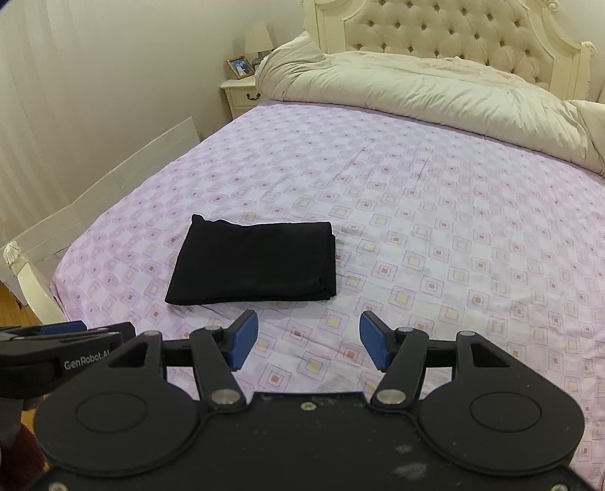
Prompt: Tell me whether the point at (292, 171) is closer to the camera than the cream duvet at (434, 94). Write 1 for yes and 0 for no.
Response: 1

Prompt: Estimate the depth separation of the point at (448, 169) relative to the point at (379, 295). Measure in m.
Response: roughly 0.215 m

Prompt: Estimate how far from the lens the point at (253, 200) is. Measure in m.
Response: roughly 0.602 m

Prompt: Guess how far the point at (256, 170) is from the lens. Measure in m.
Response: roughly 0.692 m

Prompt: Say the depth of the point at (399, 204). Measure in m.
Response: roughly 0.550 m

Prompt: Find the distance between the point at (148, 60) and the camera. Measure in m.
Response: roughly 1.094 m

